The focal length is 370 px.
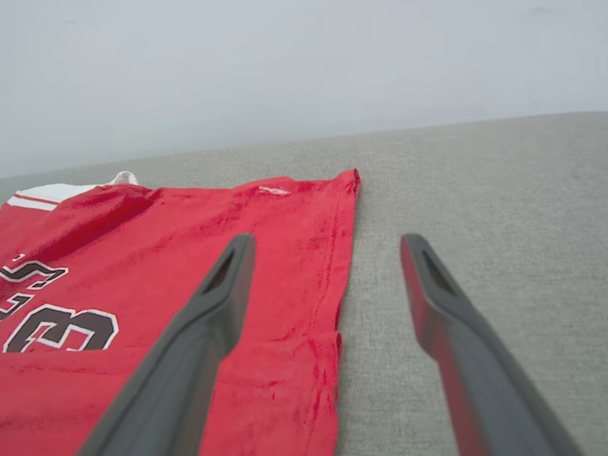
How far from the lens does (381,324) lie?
21.0 cm

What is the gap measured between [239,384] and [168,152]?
558 mm

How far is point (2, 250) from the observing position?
33.8cm

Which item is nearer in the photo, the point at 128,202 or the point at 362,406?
the point at 362,406

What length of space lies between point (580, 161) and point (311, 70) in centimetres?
37.5

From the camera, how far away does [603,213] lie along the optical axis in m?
0.242

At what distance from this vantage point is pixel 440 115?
551 millimetres

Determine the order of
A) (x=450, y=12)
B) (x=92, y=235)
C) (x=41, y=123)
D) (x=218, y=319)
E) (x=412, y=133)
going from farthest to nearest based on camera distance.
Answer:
(x=41, y=123), (x=450, y=12), (x=412, y=133), (x=92, y=235), (x=218, y=319)

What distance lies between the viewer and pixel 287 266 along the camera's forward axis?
0.256 metres

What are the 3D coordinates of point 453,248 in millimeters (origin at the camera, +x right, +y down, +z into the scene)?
(100, 14, 242)

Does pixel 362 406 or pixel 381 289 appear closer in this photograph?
pixel 362 406

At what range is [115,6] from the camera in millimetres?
526

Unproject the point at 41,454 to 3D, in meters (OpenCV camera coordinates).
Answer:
(-0.138, 0.119, 0.196)

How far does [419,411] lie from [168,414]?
0.146m

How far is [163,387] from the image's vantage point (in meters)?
0.066

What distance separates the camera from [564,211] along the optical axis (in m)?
0.249

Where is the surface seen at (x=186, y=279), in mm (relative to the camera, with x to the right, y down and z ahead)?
(-83, 36, 266)

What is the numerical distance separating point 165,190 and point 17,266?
0.133m

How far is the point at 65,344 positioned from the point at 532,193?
34.3 cm

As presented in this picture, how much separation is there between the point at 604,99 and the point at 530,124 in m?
0.256

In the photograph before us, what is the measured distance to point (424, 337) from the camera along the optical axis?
0.279 ft

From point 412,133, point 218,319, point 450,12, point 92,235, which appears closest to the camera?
point 218,319

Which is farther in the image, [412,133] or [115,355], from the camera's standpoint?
[412,133]
